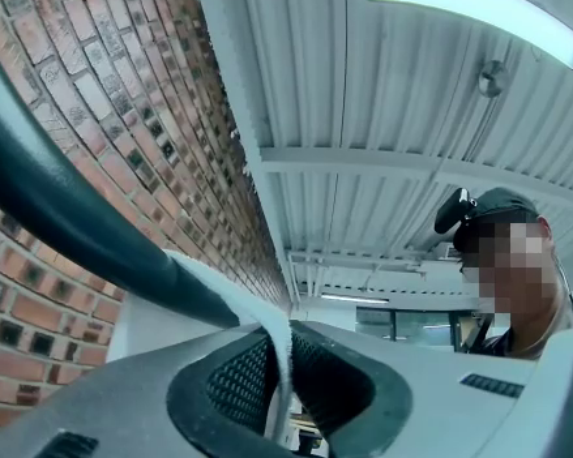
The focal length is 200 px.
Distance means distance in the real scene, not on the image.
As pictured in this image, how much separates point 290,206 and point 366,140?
1.08 m

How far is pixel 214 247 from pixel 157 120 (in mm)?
583

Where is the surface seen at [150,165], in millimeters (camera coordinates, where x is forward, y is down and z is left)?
(484, -184, 389)

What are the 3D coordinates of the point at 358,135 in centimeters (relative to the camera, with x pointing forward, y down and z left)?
(138.0, -71.6, -55.1)

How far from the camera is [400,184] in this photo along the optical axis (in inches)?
66.12

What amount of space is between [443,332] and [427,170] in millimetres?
4606

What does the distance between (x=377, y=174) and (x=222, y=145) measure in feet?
3.74

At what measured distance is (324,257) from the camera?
8.470ft

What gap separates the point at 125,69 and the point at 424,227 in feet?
8.98

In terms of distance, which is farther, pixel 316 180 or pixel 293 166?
pixel 316 180

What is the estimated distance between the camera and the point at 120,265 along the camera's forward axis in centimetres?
7.4

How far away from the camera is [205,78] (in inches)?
25.54

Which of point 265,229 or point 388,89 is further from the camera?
point 265,229

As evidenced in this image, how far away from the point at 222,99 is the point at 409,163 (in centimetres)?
135.3

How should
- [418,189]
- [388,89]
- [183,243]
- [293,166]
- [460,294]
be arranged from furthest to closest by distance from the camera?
[460,294], [418,189], [293,166], [388,89], [183,243]

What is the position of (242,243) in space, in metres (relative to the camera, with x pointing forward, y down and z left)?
(1.220, 0.091, 0.279)

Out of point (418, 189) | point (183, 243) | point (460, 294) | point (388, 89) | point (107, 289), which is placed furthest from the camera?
point (460, 294)

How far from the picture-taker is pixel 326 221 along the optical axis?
91.21 inches

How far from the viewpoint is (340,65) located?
98.6cm

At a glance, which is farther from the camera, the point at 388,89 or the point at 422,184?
the point at 422,184

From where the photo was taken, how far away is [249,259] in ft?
4.52

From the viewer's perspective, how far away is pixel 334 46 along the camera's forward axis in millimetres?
896

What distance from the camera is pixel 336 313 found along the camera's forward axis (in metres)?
3.91
